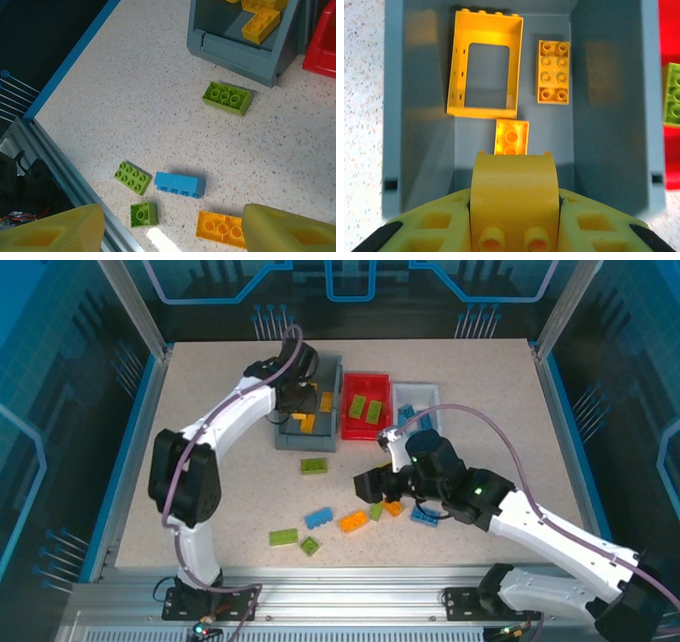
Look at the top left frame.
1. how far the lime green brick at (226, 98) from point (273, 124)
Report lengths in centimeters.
7.7 centimeters
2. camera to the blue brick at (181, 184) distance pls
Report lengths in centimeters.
28.9 centimeters
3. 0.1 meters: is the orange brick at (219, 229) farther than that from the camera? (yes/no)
Yes
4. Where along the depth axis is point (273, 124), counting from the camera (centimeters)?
29.5 centimeters
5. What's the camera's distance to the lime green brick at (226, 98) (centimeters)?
33.5 centimeters
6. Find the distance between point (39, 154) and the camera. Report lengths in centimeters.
51.3 centimeters
